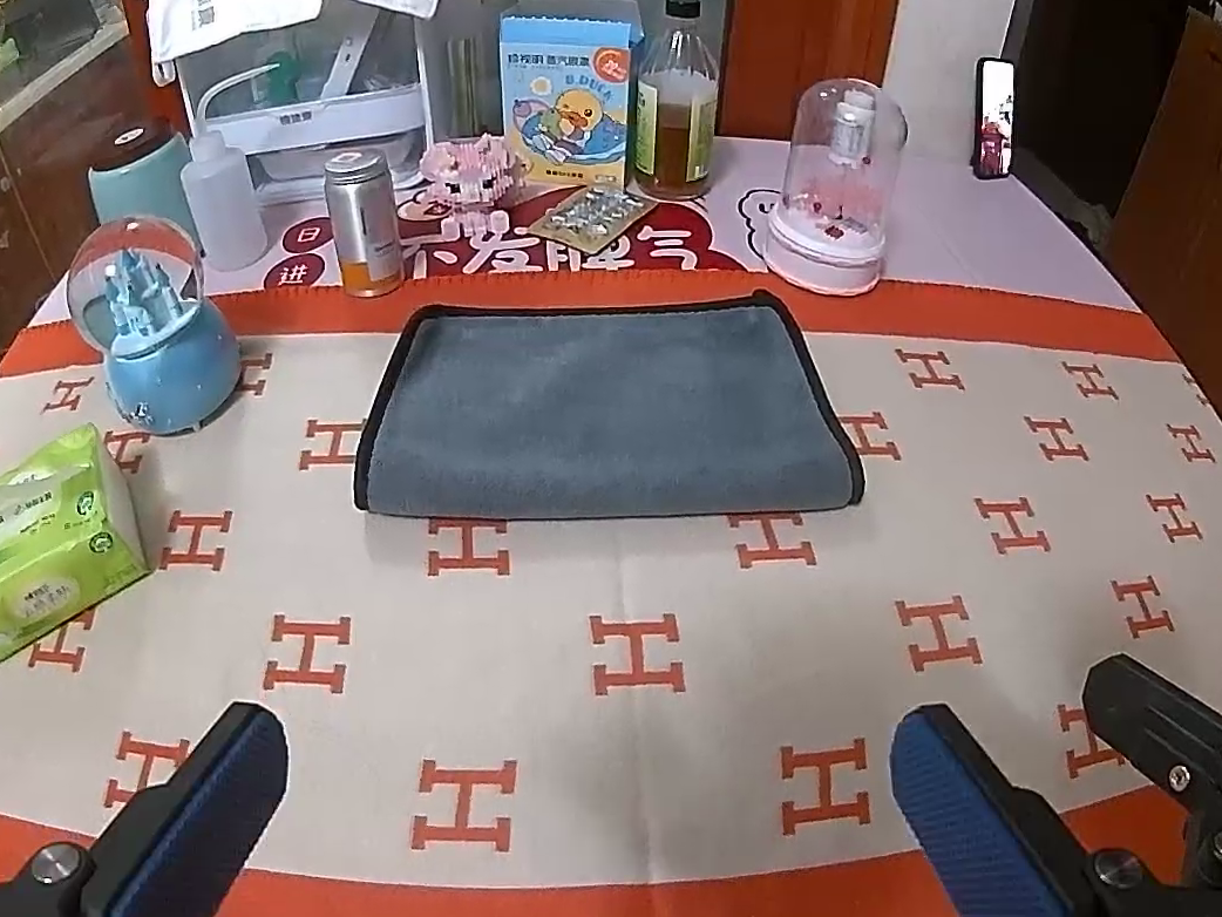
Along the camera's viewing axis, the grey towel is 448 mm out.
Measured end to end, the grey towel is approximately 295 mm.
